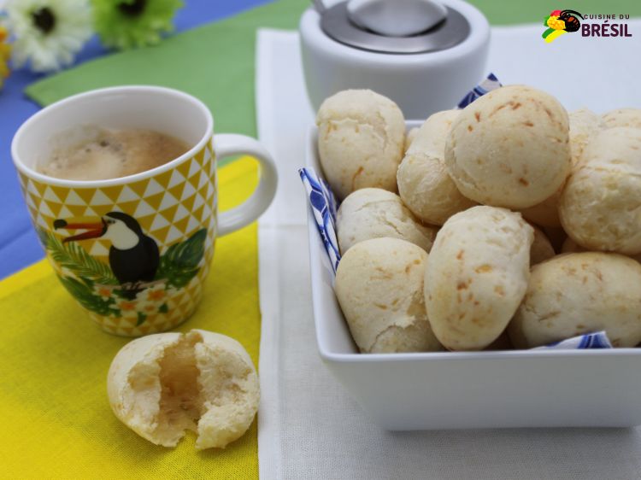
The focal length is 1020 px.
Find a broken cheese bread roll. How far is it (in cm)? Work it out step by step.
Pixel: (184, 388)
Opposite edges: (107, 381), (259, 395)
Apparent size = sqrt((259 - 107)^2 + (395 - 381)^2) = 153 px
True size ≈ 6.1 cm
Depth = focal length * true size / apparent size = 1020 * 6.1 / 153 = 40.7 cm
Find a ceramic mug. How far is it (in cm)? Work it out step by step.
Pixel: (137, 212)
Opposite edges: (132, 86), (139, 335)
Apparent size = sqrt((139 - 132)^2 + (335 - 86)^2) = 249 px
True size ≈ 10.4 cm
Depth = focal length * true size / apparent size = 1020 * 10.4 / 249 = 42.6 cm
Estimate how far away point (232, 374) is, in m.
0.410
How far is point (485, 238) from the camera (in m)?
0.349
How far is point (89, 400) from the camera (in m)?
0.418
